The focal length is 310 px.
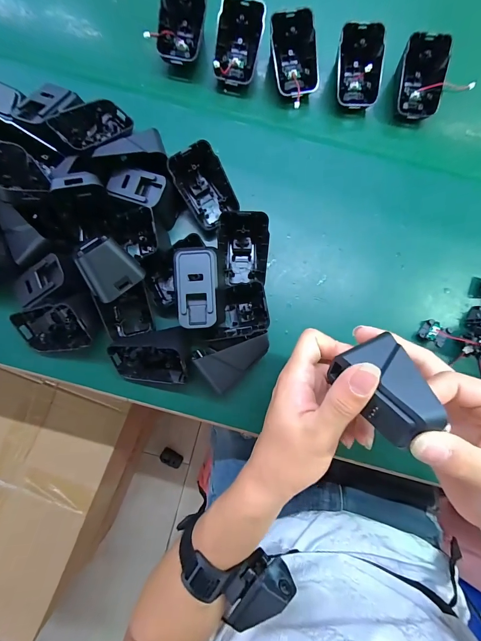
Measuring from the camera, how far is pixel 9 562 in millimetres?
543

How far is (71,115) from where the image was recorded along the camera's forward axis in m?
0.285

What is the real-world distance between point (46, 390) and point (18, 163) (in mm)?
461

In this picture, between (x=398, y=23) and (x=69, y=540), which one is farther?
(x=398, y=23)

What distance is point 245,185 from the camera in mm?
314

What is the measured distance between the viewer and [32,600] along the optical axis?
1.743 feet

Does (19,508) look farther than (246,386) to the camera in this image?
Yes

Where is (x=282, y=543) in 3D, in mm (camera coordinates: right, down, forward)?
(48, 257, 349)

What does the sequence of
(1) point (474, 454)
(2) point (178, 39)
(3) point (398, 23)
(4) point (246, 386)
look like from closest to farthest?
1. (1) point (474, 454)
2. (4) point (246, 386)
3. (2) point (178, 39)
4. (3) point (398, 23)

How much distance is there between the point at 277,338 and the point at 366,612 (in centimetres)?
26.4

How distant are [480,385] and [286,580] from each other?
0.211 metres

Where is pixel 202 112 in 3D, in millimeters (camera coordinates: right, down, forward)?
(-40, -222, 337)

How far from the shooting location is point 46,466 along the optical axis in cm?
58.9

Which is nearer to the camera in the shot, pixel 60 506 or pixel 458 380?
pixel 458 380

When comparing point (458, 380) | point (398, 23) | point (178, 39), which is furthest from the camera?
point (398, 23)

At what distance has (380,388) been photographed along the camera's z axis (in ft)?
0.594

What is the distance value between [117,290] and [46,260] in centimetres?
7.4

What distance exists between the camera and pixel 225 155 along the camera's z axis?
31.5 cm

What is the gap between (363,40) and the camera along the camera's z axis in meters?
0.315

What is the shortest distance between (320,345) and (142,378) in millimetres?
160

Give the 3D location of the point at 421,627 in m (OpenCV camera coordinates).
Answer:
(0.151, 0.255, 0.252)

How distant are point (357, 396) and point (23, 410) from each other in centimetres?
65.4

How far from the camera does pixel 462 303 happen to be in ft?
1.013
